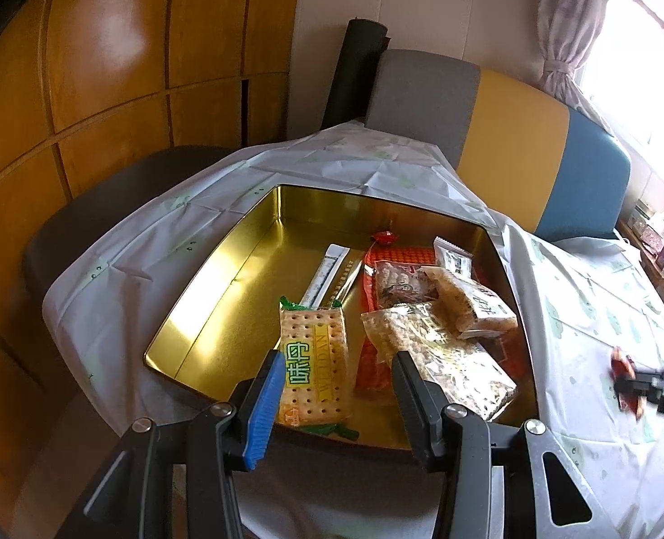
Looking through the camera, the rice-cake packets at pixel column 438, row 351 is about 6.6 inches away.
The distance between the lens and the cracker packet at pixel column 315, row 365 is 7.3 inches.
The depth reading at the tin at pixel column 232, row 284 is 10.7 inches.
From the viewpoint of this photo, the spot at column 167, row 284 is 10.3 inches away.
